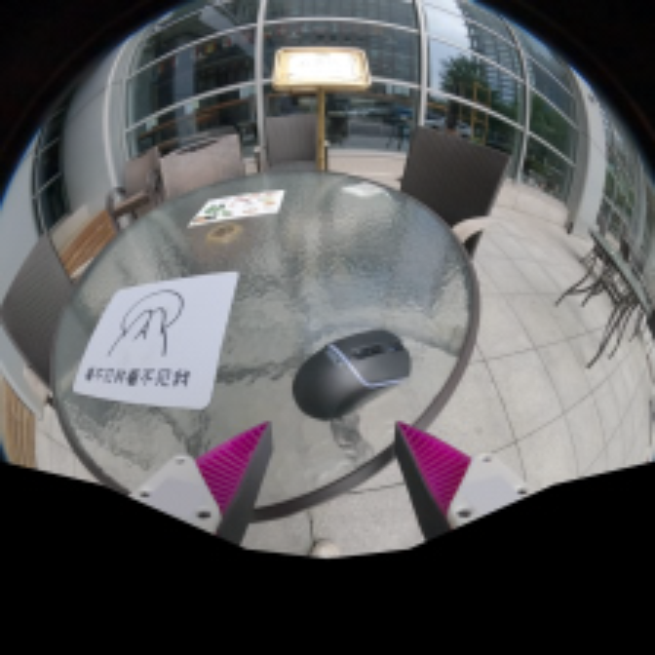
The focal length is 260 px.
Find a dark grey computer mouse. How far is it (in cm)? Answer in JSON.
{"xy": [349, 372], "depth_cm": 21.1}
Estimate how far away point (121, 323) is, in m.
0.30
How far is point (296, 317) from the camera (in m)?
0.30
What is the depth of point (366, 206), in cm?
51.5
